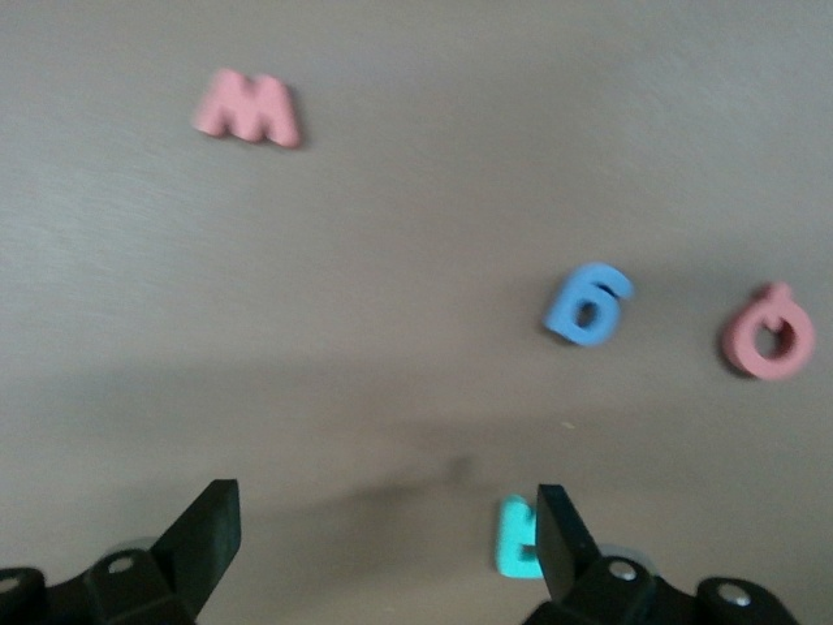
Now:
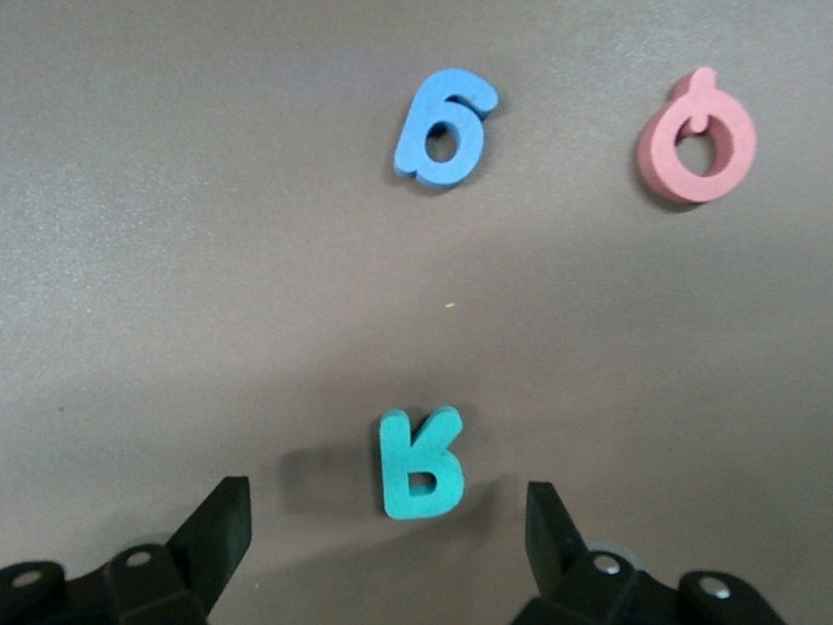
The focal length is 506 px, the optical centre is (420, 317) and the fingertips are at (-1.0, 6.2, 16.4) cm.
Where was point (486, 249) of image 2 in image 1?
[604, 390]
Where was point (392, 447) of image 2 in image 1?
[511, 521]
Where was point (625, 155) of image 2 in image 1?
[713, 334]
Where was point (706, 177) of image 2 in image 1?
[771, 361]
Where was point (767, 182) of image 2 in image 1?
[817, 369]
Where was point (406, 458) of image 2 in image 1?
[521, 533]
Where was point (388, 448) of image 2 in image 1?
[508, 521]
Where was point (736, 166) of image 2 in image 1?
[796, 358]
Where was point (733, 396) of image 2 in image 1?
[765, 516]
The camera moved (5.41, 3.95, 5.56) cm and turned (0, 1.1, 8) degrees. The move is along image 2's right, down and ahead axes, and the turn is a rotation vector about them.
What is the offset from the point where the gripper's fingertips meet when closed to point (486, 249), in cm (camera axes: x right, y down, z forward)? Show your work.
In image 1: (604, 390)
Lens distortion: small
Without the rotation = (604, 390) rotated by (0, -1.1, -8) degrees = (601, 364)
Parallax in x = 601 - 486 = 115 px
Pixels from centre = 601 - 420 = 181 px
Depth = (focal length * move right - pixels from centre * move ahead) / parallax = (506 * 5.41 - 181 * 5.56) / 115 = (2737.46 - 1006.36) / 115 = 1731.1 / 115 = 15.1 cm
Right of the camera = (x - centre x) * depth / focal length = (486 - 420) * 15.1 / 506 = 2.0 cm
Down from the camera = (y - centre y) * depth / focal length = (249 - 317) * 15.1 / 506 = -2.0 cm
From the fingertips = (right, down, depth) - fingertips = (2.0, -2.0, 15.1) - (-1.0, 6.2, 16.4) = (3.0, -8.2, -1.3) cm
Would closing now pinch that exact spot? no
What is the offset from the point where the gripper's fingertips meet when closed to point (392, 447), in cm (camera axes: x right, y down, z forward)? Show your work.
In image 1: (511, 521)
Lens distortion: small
Without the rotation = (511, 521) rotated by (0, -1.1, -8) degrees = (528, 506)
Parallax in x = 528 - 392 = 136 px
Pixels from centre = 528 - 420 = 108 px
Depth = (focal length * move right - pixels from centre * move ahead) / parallax = (506 * 5.41 - 108 * 5.56) / 136 = (2737.46 - 600.48) / 136 = 2136.98 / 136 = 15.7 cm
Right of the camera = (x - centre x) * depth / focal length = (392 - 420) * 15.7 / 506 = -0.9 cm
Down from the camera = (y - centre y) * depth / focal length = (447 - 317) * 15.7 / 506 = 4.0 cm
From the fingertips = (right, down, depth) - fingertips = (-0.9, 4.0, 15.7) - (-1.0, 6.2, 16.4) = (0.1, -2.2, -0.7) cm
Would closing now pinch that exact spot? no
